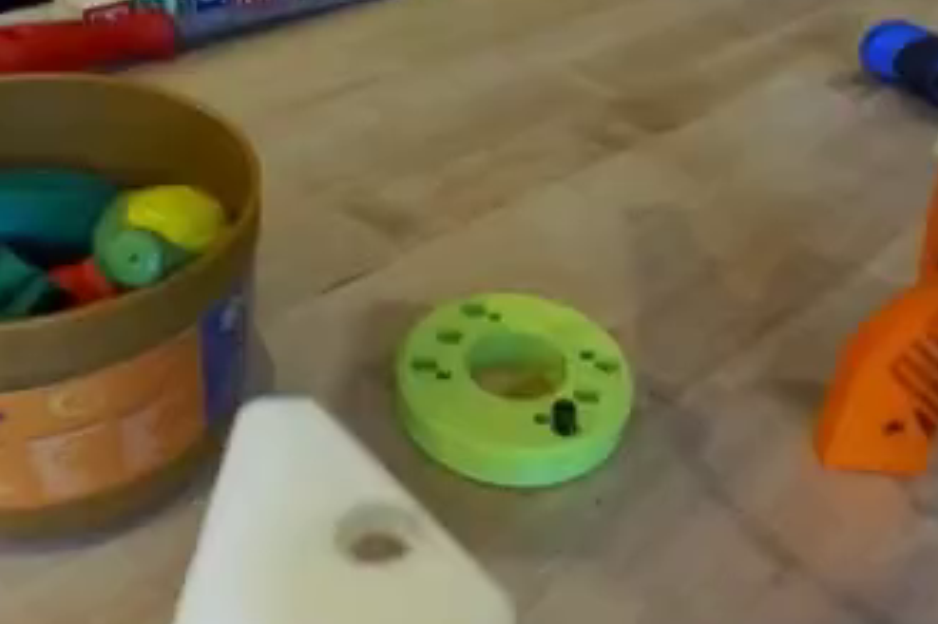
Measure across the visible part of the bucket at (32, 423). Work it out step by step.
True size ≈ 15.2 cm
Edges: (1, 81), (1, 534)
Size in pixels = 534 - 81 = 453 px
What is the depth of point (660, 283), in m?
0.468
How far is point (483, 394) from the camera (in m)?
0.372
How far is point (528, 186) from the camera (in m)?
0.520
